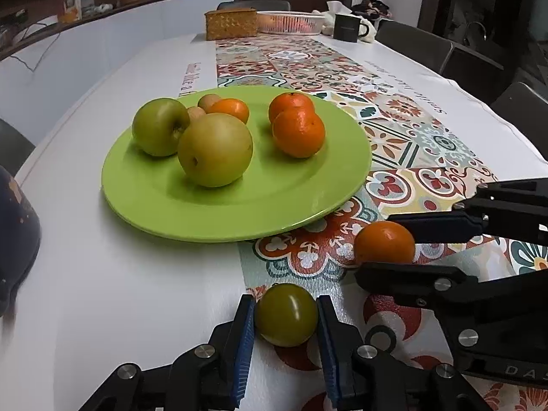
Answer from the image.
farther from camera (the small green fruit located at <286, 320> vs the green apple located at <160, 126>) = green apple
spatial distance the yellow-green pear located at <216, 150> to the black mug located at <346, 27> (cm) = 81.9
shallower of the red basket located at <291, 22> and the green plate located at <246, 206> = green plate
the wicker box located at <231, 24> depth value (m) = 0.580
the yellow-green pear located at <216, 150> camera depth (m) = 0.145
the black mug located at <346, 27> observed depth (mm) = 629
